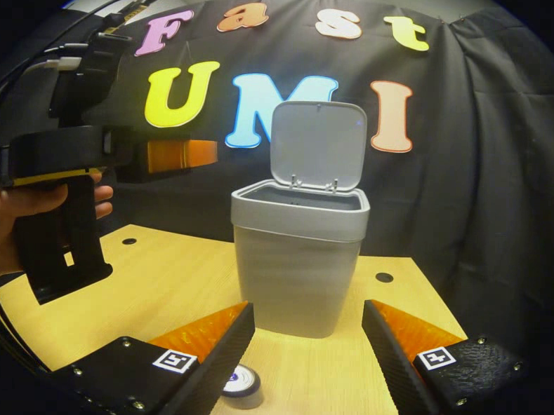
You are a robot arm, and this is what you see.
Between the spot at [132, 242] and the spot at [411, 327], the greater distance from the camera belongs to the spot at [132, 242].
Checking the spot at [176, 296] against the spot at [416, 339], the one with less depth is the spot at [416, 339].
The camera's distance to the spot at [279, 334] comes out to 354 millimeters.
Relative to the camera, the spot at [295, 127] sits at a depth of 427 millimeters.
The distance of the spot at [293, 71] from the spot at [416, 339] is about 821 millimeters.
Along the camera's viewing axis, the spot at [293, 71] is 629 millimeters out.
